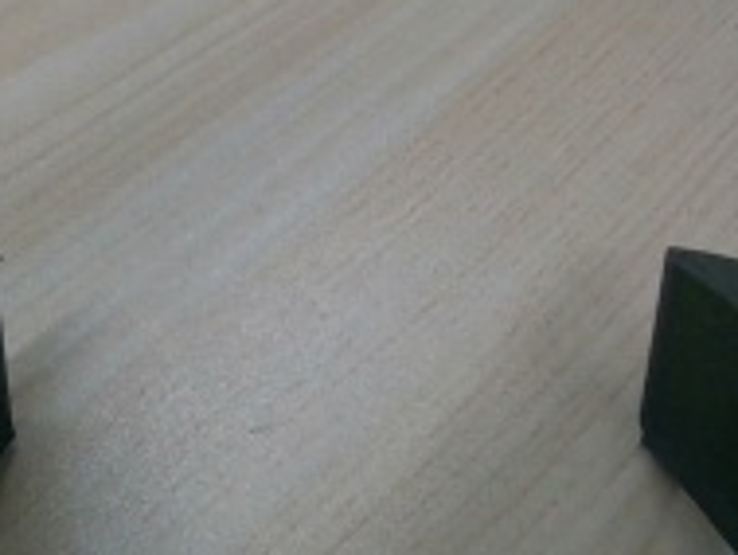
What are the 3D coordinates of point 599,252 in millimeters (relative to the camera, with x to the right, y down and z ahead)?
(31, -4, 121)

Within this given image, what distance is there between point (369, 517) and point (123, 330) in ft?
0.126

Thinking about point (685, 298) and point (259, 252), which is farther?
point (259, 252)

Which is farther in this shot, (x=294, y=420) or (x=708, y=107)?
(x=708, y=107)

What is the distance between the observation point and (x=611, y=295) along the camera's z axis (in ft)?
0.389

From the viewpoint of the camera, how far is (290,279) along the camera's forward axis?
0.373ft

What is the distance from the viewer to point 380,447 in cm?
10.5

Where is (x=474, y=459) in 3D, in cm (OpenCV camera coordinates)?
(1.2, 2.2, 10.6)

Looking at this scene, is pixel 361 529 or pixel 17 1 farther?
pixel 17 1

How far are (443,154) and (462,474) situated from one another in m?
0.047

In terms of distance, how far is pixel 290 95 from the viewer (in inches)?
5.03

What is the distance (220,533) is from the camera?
0.098 m

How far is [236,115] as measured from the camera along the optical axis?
12.5 cm

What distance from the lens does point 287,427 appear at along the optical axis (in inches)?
4.11

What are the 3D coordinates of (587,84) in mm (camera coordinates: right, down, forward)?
(33, -30, 135)

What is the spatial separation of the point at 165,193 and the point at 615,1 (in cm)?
8.2

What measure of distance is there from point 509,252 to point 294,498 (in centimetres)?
4.5

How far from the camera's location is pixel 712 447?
0.277 ft

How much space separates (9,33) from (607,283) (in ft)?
0.319

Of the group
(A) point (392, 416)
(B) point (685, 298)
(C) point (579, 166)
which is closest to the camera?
(B) point (685, 298)

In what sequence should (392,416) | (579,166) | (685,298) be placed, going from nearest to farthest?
(685,298) < (392,416) < (579,166)

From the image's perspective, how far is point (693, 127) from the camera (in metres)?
0.134
